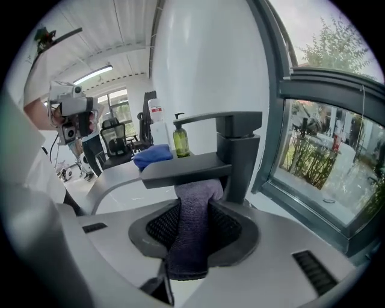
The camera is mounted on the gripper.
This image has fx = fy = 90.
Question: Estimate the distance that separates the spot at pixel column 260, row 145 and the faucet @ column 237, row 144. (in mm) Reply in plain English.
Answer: The actual distance between the spot at pixel column 260, row 145 and the faucet @ column 237, row 144 is close to 392 mm.

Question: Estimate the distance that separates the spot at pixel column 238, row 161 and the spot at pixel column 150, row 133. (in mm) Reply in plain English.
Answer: The actual distance between the spot at pixel column 238, row 161 and the spot at pixel column 150, row 133 is close to 2253 mm.

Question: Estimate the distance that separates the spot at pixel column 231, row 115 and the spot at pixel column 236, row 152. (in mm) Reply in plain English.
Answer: The actual distance between the spot at pixel column 231, row 115 and the spot at pixel column 236, row 152 is close to 39 mm.

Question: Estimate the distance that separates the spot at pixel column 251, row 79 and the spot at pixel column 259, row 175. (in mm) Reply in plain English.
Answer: The actual distance between the spot at pixel column 251, row 79 and the spot at pixel column 259, row 175 is close to 476 mm.

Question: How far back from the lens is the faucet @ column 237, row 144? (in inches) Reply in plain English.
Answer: The faucet @ column 237, row 144 has a depth from the camera of 4 in.

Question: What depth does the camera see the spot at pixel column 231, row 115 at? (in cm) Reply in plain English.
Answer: The estimated depth of the spot at pixel column 231, row 115 from the camera is 8 cm.

